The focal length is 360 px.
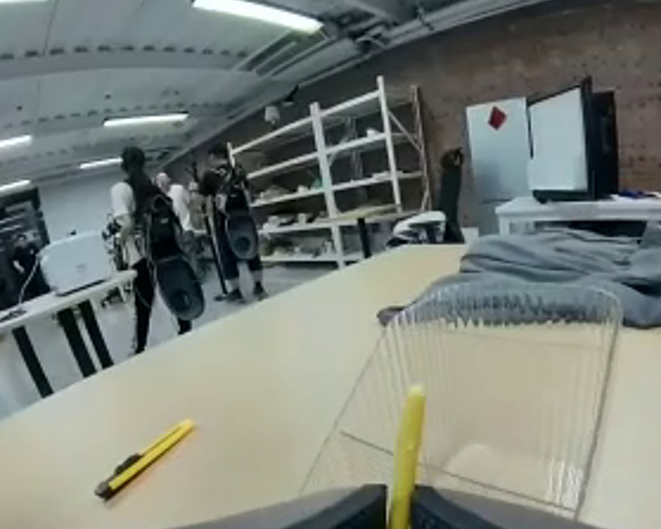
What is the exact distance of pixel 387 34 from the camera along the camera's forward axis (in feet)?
12.064

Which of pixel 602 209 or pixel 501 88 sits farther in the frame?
pixel 501 88

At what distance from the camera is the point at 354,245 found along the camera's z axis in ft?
15.933

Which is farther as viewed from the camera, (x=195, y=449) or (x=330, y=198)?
(x=330, y=198)

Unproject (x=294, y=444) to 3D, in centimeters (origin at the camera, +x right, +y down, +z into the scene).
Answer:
(-3.2, 13.8, 25.9)

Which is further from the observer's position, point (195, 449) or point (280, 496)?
point (195, 449)

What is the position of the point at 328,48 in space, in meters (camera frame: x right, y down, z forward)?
(-0.104, -2.572, 4.095)

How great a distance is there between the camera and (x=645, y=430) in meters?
0.164

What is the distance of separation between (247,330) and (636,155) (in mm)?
3541

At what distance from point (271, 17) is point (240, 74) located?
87.92 inches

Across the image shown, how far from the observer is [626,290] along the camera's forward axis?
320 millimetres

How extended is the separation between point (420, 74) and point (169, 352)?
426.2 cm

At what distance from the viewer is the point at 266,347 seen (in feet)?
1.530

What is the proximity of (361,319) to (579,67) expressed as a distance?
3.630 metres

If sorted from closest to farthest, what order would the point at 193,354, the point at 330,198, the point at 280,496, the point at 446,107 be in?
1. the point at 280,496
2. the point at 193,354
3. the point at 446,107
4. the point at 330,198

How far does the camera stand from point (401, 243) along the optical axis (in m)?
2.911

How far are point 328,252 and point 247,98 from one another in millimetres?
2908

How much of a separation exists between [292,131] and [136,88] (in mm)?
2289

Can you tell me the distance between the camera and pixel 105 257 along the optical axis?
195.4 cm

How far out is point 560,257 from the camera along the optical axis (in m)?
0.489

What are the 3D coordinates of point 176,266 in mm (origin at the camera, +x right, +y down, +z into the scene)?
(-1145, 1, 2670)

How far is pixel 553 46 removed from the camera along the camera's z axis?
2.776 meters

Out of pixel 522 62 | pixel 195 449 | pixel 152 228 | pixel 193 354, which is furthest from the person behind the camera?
pixel 522 62
